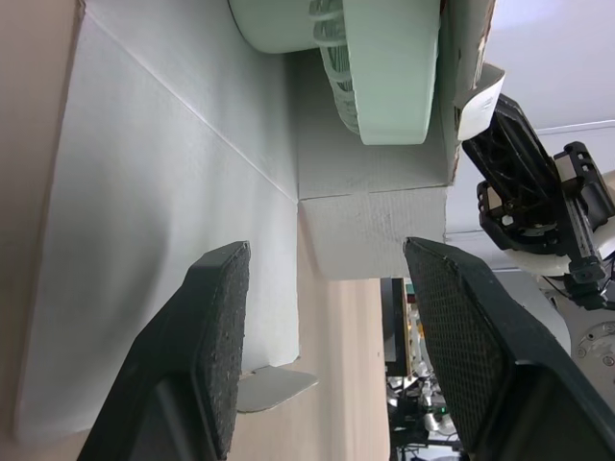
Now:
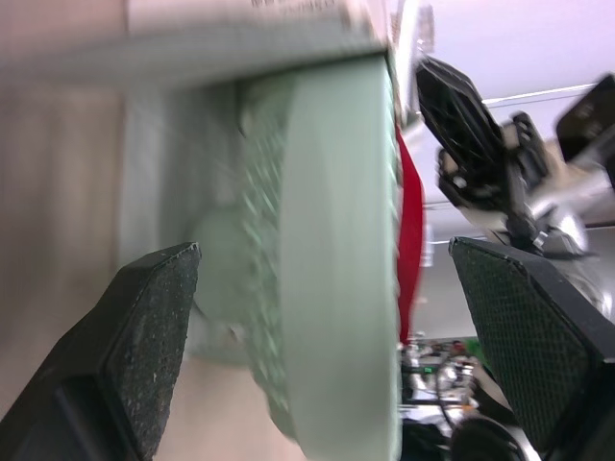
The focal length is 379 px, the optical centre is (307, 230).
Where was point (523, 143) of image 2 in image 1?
[583, 175]
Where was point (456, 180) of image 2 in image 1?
[502, 217]
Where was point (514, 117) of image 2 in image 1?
[567, 147]
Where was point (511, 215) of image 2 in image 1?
[574, 259]
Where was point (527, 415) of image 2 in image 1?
on the gripper
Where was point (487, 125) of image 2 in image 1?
[539, 155]
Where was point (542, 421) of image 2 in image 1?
on the gripper
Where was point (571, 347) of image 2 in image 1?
on the gripper
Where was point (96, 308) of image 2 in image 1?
on the gripper
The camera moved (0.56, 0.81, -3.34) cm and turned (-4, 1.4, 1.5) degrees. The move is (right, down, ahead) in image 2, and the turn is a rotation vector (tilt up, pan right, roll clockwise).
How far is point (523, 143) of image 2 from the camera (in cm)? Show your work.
In image 1: (583, 175)
Lens distortion: small
Corrected for the turn = (583, 175) rotated by (4, -1.4, -1.5) degrees = (571, 142)
Disparity in x = 571 - 523 = 48 px
Pixels from centre = 571 - 307 = 264 px
Depth = (focal length * move right - pixels from centre * move ahead) / disparity = (379 * 0.56 - 264 * (-3.34)) / 48 = (212.24 - (-881.76)) / 48 = 1094 / 48 = 22.8 cm
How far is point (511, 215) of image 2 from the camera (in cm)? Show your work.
In image 1: (574, 259)
Lens distortion: small
Corrected for the turn = (574, 259) rotated by (4, -1.4, -1.5) degrees = (560, 225)
Disparity in x = 560 - 511 = 49 px
Pixels from centre = 560 - 307 = 253 px
Depth = (focal length * move right - pixels from centre * move ahead) / disparity = (379 * 0.56 - 253 * (-3.34)) / 49 = (212.24 - (-845.02)) / 49 = 1057.26 / 49 = 21.6 cm
